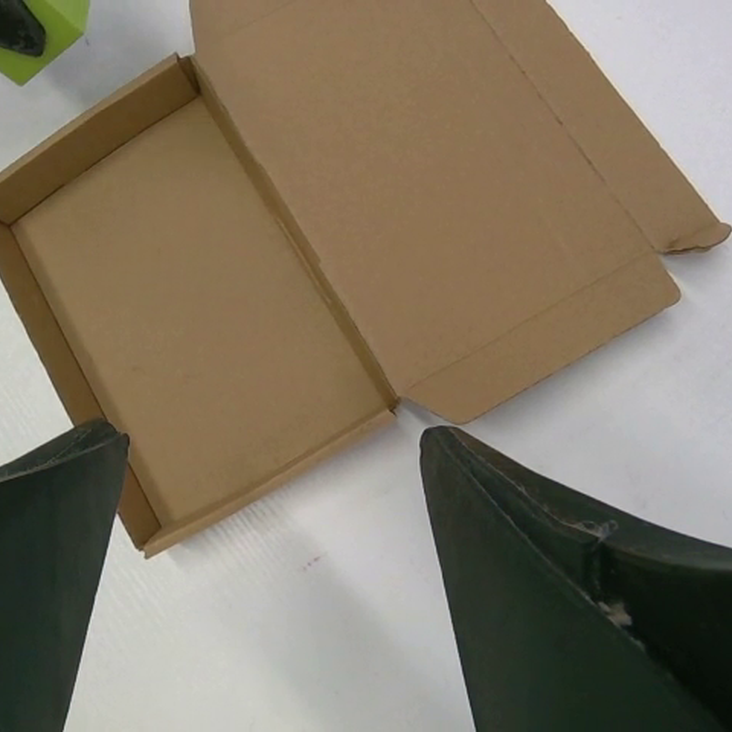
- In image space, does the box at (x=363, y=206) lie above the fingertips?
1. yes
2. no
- 1
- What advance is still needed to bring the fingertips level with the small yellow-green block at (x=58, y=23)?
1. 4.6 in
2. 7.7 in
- 2
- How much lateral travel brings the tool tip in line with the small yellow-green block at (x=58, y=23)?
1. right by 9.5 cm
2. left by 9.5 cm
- 2
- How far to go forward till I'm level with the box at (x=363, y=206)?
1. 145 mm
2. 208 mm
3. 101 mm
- 1
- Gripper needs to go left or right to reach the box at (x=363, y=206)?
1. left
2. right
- 2
